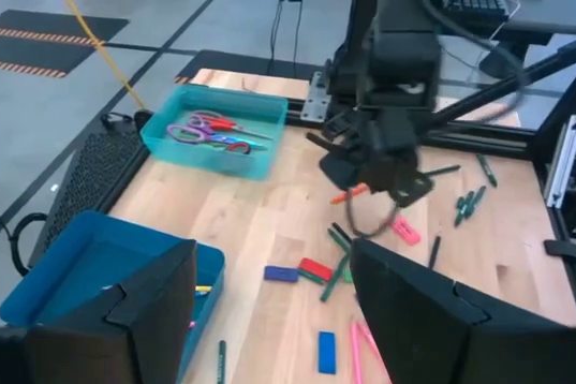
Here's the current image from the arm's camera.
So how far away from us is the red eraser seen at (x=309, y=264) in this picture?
That's 53.0 centimetres.
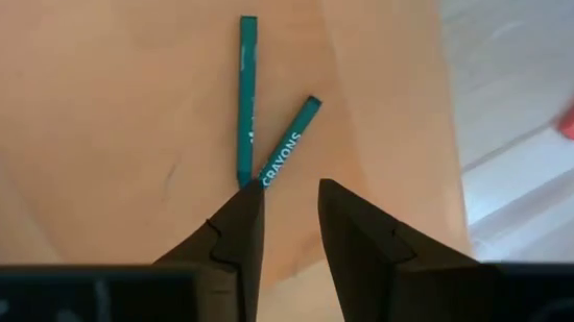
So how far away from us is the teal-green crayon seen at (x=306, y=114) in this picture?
That's 17.2 centimetres.
